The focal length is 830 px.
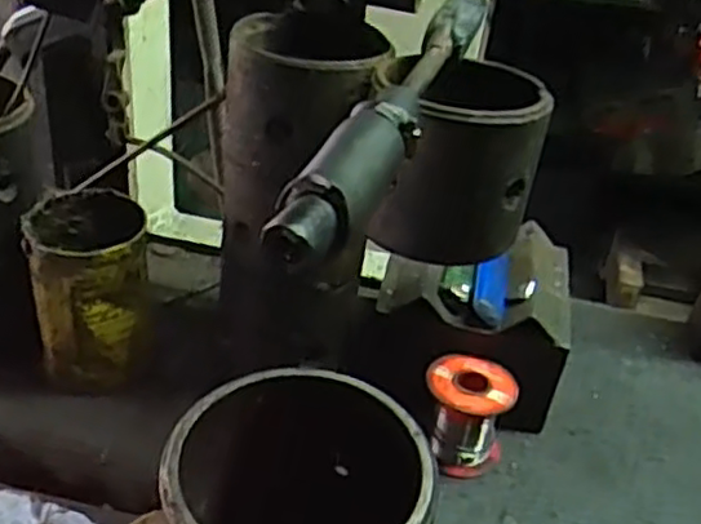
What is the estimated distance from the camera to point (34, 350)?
1.726ft

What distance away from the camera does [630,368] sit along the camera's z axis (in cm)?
62.1

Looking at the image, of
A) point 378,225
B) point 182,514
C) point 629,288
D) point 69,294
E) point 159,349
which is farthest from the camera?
point 629,288

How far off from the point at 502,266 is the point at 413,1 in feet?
0.584

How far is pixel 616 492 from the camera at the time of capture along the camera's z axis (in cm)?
51.1

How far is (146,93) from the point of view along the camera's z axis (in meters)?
0.617

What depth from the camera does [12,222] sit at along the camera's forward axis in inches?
19.15

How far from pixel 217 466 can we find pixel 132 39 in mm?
340

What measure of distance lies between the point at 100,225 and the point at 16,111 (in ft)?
0.325

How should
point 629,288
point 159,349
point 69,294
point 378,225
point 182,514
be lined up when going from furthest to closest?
point 629,288
point 159,349
point 69,294
point 378,225
point 182,514

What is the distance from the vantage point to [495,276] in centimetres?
53.3

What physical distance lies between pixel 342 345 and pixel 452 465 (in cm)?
10.1

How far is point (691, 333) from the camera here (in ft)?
2.110

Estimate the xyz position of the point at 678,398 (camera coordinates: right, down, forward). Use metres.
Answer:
(0.233, 0.098, 0.602)

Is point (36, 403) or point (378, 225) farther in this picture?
point (36, 403)

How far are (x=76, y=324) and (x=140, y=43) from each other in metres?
0.218

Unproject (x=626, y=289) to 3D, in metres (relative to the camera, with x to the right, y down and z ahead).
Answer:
(0.300, 0.031, 0.926)

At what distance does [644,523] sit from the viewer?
0.490 metres

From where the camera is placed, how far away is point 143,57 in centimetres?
60.1

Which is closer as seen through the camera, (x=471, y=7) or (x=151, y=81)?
(x=471, y=7)

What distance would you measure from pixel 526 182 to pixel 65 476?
1.071 feet

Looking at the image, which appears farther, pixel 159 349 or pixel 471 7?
pixel 159 349

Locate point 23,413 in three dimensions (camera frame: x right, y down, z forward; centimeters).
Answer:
(-21.4, 9.9, 52.3)
